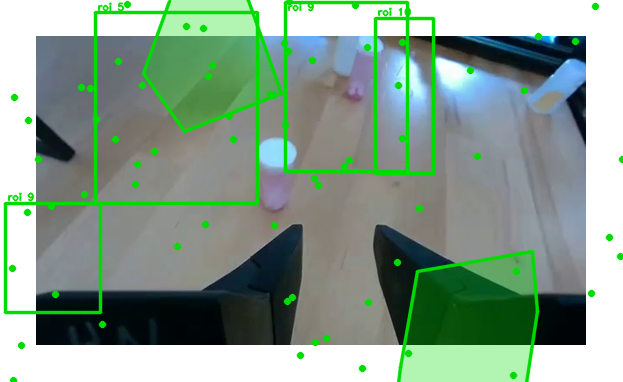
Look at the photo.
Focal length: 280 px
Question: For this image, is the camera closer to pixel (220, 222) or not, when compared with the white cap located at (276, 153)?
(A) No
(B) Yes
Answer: (A) No

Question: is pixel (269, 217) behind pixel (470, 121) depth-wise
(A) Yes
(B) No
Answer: (B) No

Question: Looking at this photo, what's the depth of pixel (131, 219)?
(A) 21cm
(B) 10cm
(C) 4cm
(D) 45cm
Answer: (A) 21cm

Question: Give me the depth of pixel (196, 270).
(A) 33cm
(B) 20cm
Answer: (B) 20cm

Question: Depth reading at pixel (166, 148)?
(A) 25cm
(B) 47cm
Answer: (A) 25cm

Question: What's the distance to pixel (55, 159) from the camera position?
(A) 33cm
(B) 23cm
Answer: (B) 23cm

